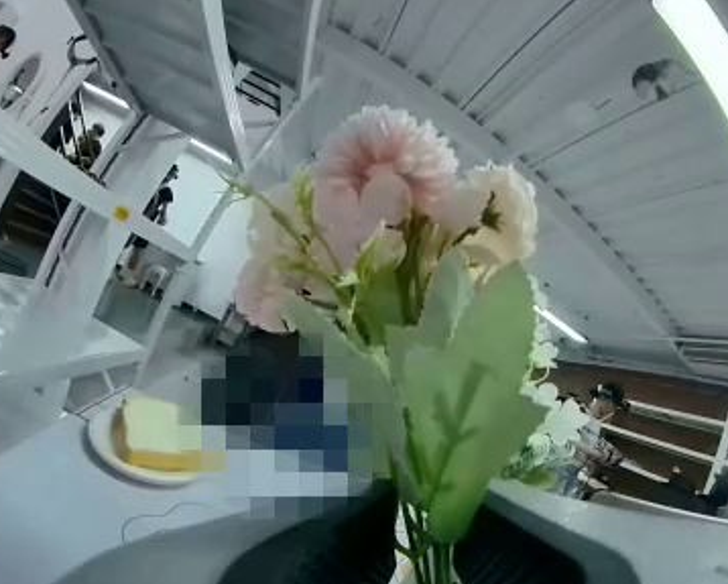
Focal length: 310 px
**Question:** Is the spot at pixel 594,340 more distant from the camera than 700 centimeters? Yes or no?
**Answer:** No.

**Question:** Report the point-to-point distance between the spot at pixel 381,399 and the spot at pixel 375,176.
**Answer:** Roughly 8.3 centimeters in a straight line.

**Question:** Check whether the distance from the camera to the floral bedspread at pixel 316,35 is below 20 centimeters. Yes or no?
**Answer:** I can't find the floral bedspread in this picture.

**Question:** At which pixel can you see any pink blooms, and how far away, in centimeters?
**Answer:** 387,202, 11.5 centimeters

